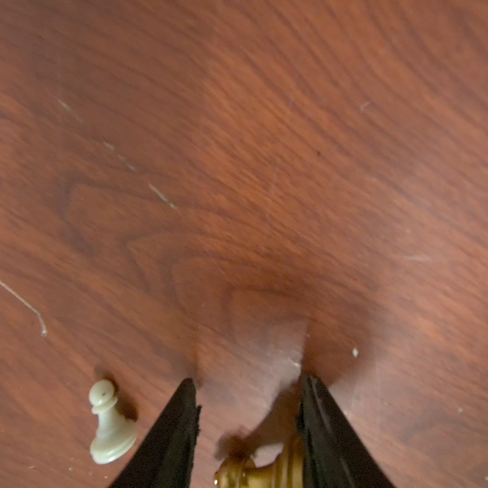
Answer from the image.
Which way should I jog the tool to line it up with the white pawn @ <115, 436>, left or right?
left
How far is the white pawn @ <115, 436> from me, looking through this camera, in cm?
approximately 10 centimetres
